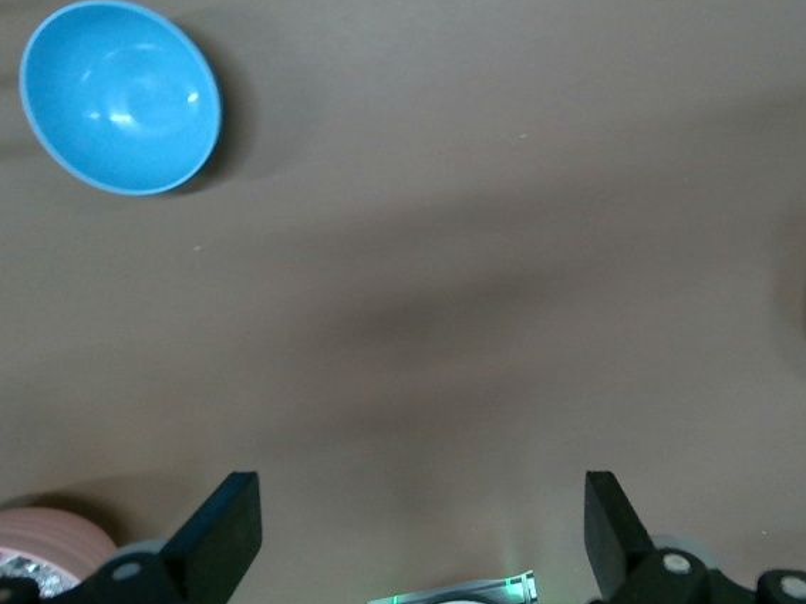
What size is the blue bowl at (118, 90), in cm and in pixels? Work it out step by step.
Physical span ≈ 13.6 cm
Opposite edges: (56, 160), (183, 33)
Span in the image = sqrt((183 - 56)^2 + (160 - 33)^2) = 180 px
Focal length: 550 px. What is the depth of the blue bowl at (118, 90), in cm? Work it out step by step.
Distance = focal length * physical span / span in the image = 550 * 13.6 / 180 = 41.6 cm
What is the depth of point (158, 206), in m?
0.48
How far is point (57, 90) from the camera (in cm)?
40.8
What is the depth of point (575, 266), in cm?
52.2
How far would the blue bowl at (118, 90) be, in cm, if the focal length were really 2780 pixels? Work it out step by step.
Distance = focal length * physical span / span in the image = 2780 * 13.6 / 180 = 210.0 cm
